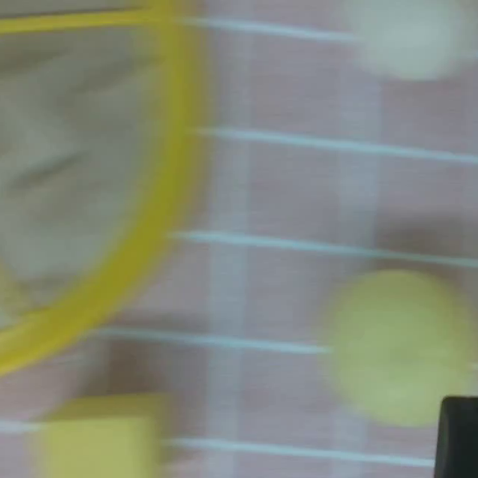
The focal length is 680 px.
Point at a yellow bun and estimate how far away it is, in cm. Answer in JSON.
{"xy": [404, 339], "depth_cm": 22.5}
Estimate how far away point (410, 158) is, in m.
0.256
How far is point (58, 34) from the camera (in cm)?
21.7
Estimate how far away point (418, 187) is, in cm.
25.7
